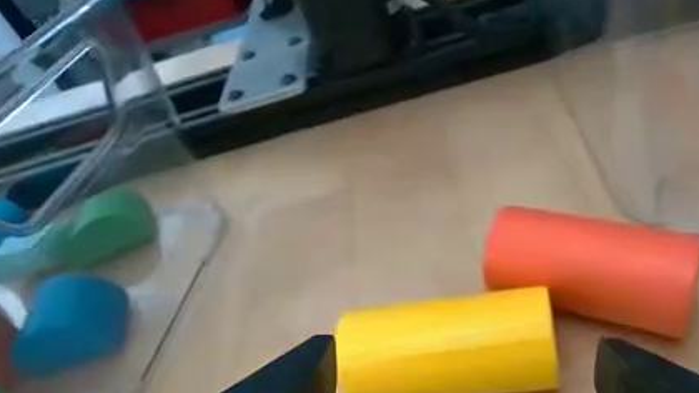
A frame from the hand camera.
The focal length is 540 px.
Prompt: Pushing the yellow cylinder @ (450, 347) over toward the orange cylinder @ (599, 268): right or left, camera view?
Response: Right

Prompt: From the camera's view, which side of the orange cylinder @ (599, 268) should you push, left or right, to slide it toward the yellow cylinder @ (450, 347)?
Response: Right

